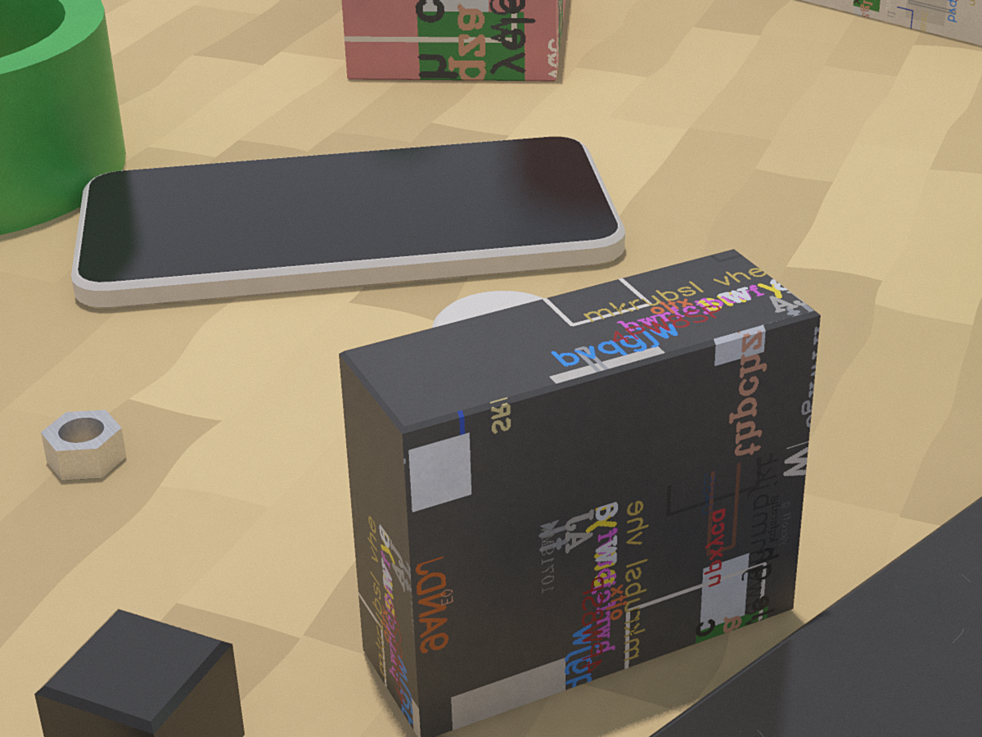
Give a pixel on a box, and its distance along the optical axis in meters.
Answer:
[577, 483], 0.300 meters

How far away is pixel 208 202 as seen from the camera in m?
0.491

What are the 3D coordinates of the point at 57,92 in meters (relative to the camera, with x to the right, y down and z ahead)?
(-0.125, -0.079, 0.488)

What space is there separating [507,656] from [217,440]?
117 mm

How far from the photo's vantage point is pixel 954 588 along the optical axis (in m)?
0.336

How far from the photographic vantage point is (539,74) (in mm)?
582

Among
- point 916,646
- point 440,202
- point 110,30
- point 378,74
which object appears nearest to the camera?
point 916,646

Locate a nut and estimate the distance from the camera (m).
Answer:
(83, 445), 0.386 m

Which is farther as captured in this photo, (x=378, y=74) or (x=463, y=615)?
(x=378, y=74)

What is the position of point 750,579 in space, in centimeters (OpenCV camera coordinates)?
(5.1, 4.1, 33.3)

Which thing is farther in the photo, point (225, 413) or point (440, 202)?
point (440, 202)

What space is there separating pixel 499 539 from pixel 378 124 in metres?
0.282

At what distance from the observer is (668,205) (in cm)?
50.1

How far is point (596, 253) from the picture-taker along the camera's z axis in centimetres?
46.6

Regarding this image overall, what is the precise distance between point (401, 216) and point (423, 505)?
0.673 feet

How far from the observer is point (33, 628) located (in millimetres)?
345

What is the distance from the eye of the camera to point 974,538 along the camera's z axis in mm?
350

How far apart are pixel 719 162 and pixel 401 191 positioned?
0.103 meters

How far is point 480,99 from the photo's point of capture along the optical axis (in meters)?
0.572
